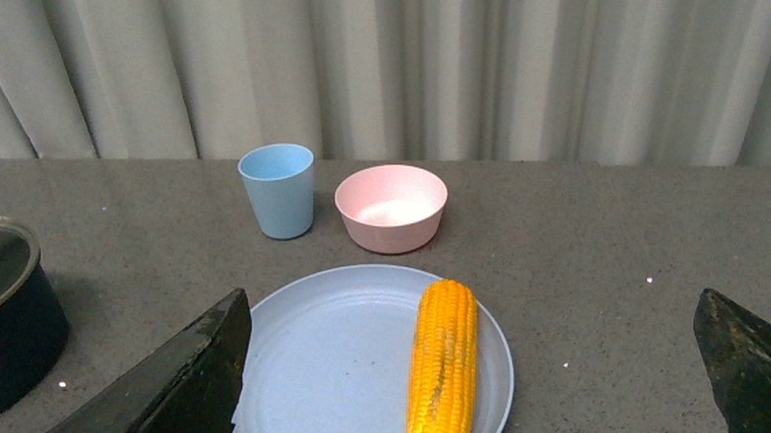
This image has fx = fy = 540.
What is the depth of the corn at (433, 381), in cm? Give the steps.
Actual size ≈ 4.5 cm
Edge pixels: (411, 380), (476, 385)
Apparent size = √((476 - 411)² + (385 - 380)²) = 65 px
Distance from the camera = focal length · actual size / apparent size = 540 · 4.5 / 65 = 37.4 cm
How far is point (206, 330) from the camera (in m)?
0.08
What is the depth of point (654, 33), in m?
0.65
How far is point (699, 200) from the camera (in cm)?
65.7
